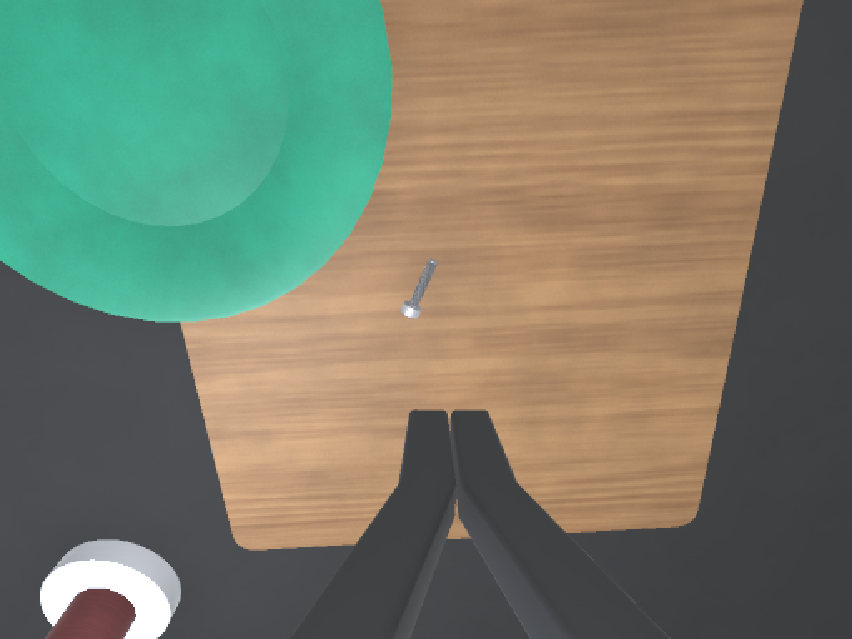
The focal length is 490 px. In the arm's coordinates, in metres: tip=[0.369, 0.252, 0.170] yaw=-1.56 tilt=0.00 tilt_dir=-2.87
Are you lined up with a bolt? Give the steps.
Bolt: pixel (413, 303)
Going straight down, the gripper lands at: (426, 255)
Offset right in the picture ≈ -0.007 m
Offset up in the picture ≈ -0.027 m
Picture right, in the arm's axes = (cos(yaw), sin(yaw)) = (cos(-1.56), sin(-1.56)) = (0.011, -1.000)
Picture up, in the arm's axes = (-sin(yaw), cos(yaw)) = (1.000, 0.011)
Move = offset right × picture right + offset up × picture up = -0.007 × (0.011, -1.000) + (-0.027) × (1.000, 0.011) = (-0.027, 0.007) m
Goal = tip + move = (0.369, 0.252) + (-0.027, 0.007) = (0.342, 0.259) m
Length of the move = √((-0.027)² + 0.007²) = 0.028 m
Lined up (within 0.02 m)? 0.028 ≥ 0.02, so no
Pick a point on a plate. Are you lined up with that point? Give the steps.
Plate: pixel (187, 147)
Going straight down, the gripper lands at: (426, 255)
Offset right in the picture ≈ -0.125 m
Offset up in the picture ≈ 0.055 m
Picture right, in the arm's axes = (cos(yaw), sin(yaw)) = (cos(-1.56), sin(-1.56)) = (0.011, -1.000)
Picture up, in the arm's axes = (-sin(yaw), cos(yaw)) = (1.000, 0.011)
Move = offset right × picture right + offset up × picture up = -0.125 × (0.011, -1.000) + 0.055 × (1.000, 0.011) = (0.054, 0.126) m
Goal = tip + move = (0.369, 0.252) + (0.054, 0.126) = (0.423, 0.378) m
Length of the move = √(0.054² + 0.126²) = 0.137 m
Lined up (within 0.02 m)? 0.137 ≥ 0.02, so no
